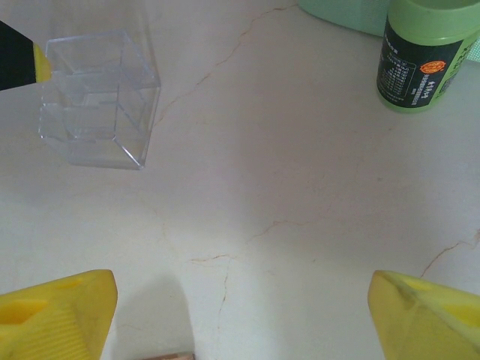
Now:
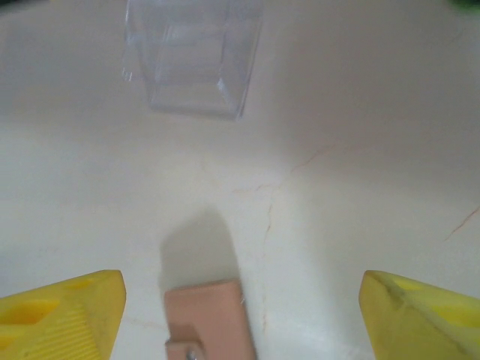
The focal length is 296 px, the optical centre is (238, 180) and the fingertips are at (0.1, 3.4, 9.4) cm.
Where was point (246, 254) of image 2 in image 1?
[201, 326]
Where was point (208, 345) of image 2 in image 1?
out of view
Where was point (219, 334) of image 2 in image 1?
out of view
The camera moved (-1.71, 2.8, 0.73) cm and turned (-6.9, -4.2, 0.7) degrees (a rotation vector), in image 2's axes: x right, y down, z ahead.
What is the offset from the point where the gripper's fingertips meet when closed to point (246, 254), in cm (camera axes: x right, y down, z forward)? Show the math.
Same point in image 1: (201, 326)
Lens distortion: small
With the camera's turn undone = (201, 326) rotated by (6.9, 4.2, -0.7) degrees = (226, 284)
Disparity in y = 284 - 254 = 30 px
Pixels from centre = 284 - 180 = 104 px
Depth = (focal length × move down - pixels from centre × move ahead) / disparity = (296 × 2.8 - 104 × 0.73) / 30 = (828.8 - 75.92) / 30 = 752.88 / 30 = 25.1 cm
Right of the camera = (x - centre x) × depth / focal length = (246 - 238) × 25.1 / 296 = 0.7 cm
Down from the camera = (y - centre y) × depth / focal length = (254 - 180) × 25.1 / 296 = 6.3 cm
Offset = (right, down, depth) - fingertips = (0.7, 6.3, 25.1) - (0.1, 3.4, 9.4) = (0.6, 2.9, 15.7) cm
Would closing now pinch that exact spot? no
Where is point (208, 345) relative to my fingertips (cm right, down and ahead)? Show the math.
Same point in image 1: out of view, so can't triangulate
Estimated depth ≈ 23.3 cm
Right of the camera ≈ -2.4 cm
Down from the camera ≈ 13.2 cm
Offset = (right, down, depth) - fingertips = (-2.4, 13.2, 23.3) - (0.1, 3.4, 9.4) = (-2.5, 9.8, 13.9) cm
Would closing now pinch that exact spot? no
